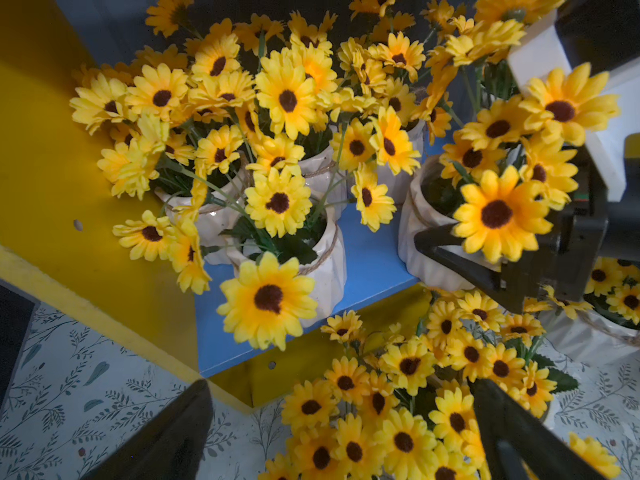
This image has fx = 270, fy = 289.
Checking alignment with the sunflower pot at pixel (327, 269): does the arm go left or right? Left.
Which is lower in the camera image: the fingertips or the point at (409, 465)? The point at (409, 465).
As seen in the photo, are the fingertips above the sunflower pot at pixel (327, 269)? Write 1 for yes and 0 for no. 0.
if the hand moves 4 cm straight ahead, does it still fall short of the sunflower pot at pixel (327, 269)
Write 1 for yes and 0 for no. 1
